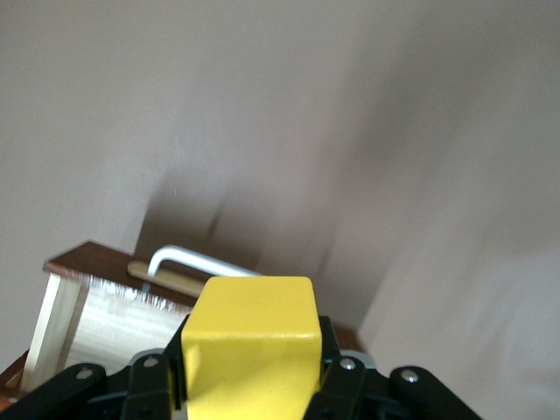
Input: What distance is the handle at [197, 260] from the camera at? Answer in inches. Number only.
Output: 13.6
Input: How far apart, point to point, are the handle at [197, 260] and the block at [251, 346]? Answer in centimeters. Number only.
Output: 23.6
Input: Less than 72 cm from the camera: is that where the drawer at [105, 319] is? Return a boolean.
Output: true
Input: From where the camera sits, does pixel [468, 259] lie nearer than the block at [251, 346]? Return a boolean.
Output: false
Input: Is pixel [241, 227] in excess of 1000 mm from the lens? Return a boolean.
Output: false
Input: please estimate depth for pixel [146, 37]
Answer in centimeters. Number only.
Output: 43.1
